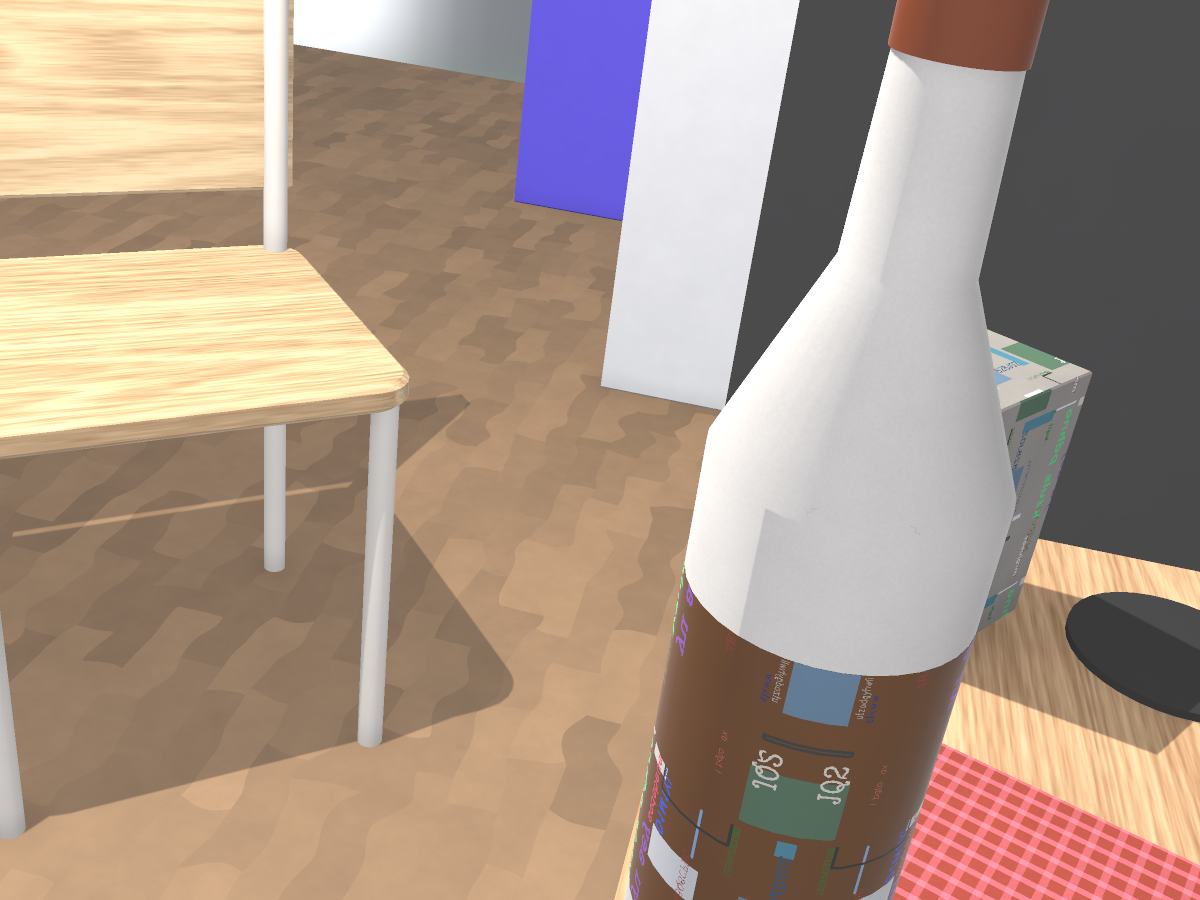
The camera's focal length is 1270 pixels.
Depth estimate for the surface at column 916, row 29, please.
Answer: approximately 0.8 ft
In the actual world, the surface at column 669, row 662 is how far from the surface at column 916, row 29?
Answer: approximately 0.6 ft
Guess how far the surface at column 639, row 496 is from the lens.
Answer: approximately 6.7 ft
